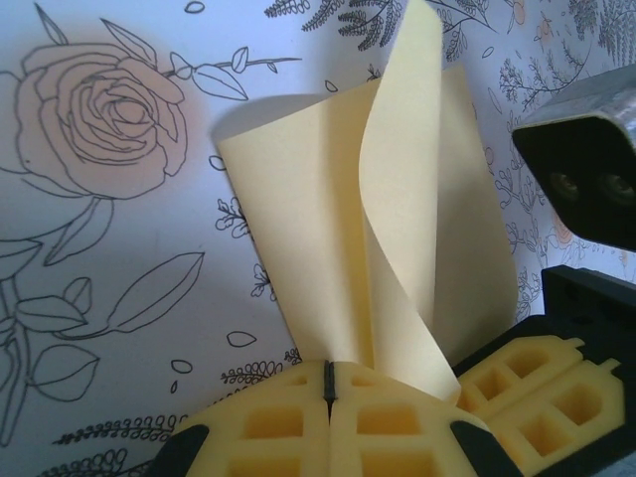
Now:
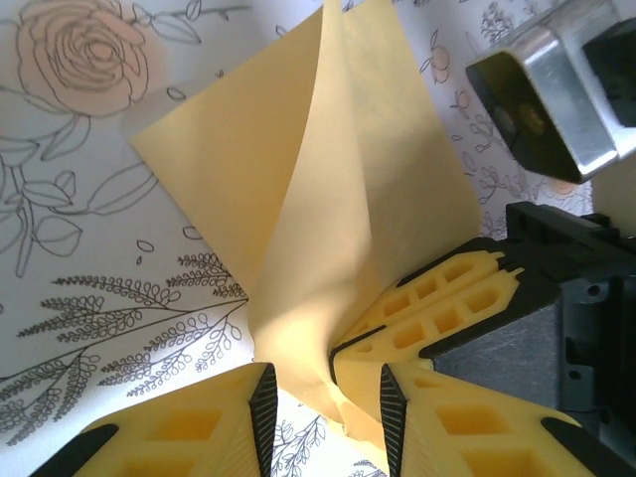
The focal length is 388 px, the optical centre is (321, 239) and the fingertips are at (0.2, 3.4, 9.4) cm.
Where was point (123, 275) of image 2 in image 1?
[153, 412]
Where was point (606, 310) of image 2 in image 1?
out of view
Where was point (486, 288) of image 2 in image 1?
[575, 386]
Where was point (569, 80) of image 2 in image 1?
out of view
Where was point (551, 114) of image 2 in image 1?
out of view
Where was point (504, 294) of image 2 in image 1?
[608, 398]
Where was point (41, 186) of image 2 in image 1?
[43, 303]
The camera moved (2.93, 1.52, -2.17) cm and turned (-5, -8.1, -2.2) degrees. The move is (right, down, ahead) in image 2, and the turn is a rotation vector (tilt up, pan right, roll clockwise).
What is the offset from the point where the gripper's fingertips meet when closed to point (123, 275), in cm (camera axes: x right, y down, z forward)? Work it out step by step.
Same point in image 1: (153, 412)
Lens distortion: small
Corrected for the turn = (153, 412) rotated by (5, 8.1, 2.2) degrees = (214, 361)
Shift in x = 214 − 123 = 91 px
Pixels from centre = 214 − 321 = -107 px
Depth = (focal length × move right − pixels from centre × move ahead) ÷ shift = (388 × 2.93 − (-107) × (-2.17)) ÷ 91 = (1136.84 − 232.19) ÷ 91 = 904.65 ÷ 91 = 9.9 cm
Right of the camera = (x − centre x) × depth ÷ focal length = (123 − 321) × 9.9 ÷ 388 = -5.1 cm
Down from the camera = (y − centre y) × depth ÷ focal length = (275 − 239) × 9.9 ÷ 388 = 0.9 cm
Offset = (right, down, depth) − fingertips = (-5.1, 0.9, 9.9) − (0.2, 3.4, 9.4) = (-5.3, -2.5, 0.5) cm
If I closed now, would that point be between the fingertips? no
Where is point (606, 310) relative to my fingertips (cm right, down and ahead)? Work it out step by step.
Same point in image 1: out of view, so can't triangulate
Depth by eye ≈ 10.3 cm
Right of the camera = (x − centre x) × depth ÷ focal length = (606 − 321) × 10.3 ÷ 388 = 7.6 cm
Down from the camera = (y − centre y) × depth ÷ focal length = (310 − 239) × 10.3 ÷ 388 = 1.9 cm
Offset = (right, down, depth) − fingertips = (7.6, 1.9, 10.3) − (0.2, 3.4, 9.4) = (7.4, -1.5, 0.9) cm
If I closed now, would that point be between the fingertips? no
